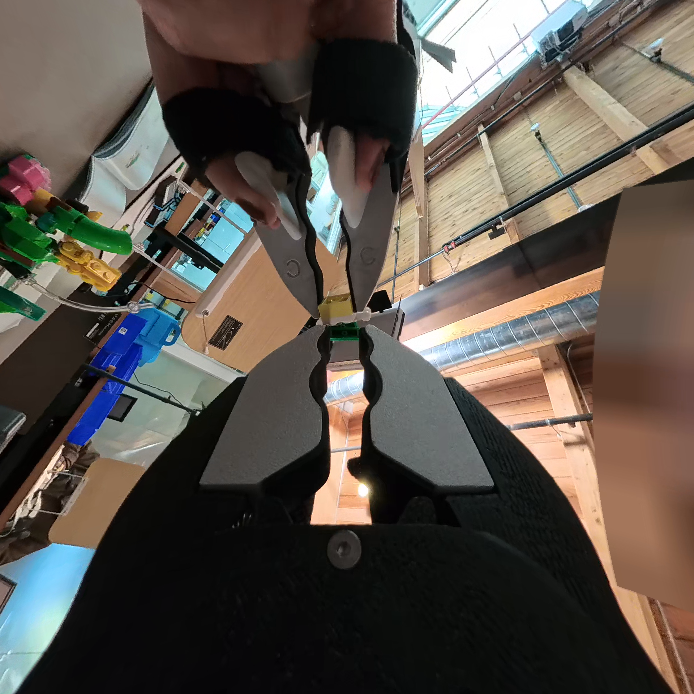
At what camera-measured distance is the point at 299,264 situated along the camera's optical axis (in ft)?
0.458

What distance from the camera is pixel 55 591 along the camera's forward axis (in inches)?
100.31

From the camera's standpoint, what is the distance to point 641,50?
3.567 meters

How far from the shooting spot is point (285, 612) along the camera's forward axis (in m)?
0.043

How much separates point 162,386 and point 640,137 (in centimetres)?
557.5

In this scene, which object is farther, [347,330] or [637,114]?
[637,114]

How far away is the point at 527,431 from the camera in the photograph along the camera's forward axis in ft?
7.844

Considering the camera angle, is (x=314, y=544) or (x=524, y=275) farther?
(x=524, y=275)

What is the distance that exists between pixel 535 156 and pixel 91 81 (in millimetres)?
5412

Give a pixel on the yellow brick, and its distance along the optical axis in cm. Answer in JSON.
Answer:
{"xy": [335, 306], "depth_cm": 13.7}

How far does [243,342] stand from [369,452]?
608mm

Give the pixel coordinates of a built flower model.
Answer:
[56, 232]

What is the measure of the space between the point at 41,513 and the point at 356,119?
7.007 ft

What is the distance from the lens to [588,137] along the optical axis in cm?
357.1

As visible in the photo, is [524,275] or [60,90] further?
[524,275]

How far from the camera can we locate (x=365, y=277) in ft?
0.450

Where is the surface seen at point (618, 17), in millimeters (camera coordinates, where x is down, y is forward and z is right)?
(-4259, 3760, 3503)

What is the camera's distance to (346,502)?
3260 mm

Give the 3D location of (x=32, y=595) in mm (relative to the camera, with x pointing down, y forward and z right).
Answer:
(2090, 2452, -2650)

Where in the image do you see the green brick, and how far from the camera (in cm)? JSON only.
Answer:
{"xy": [343, 331], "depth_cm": 13.9}
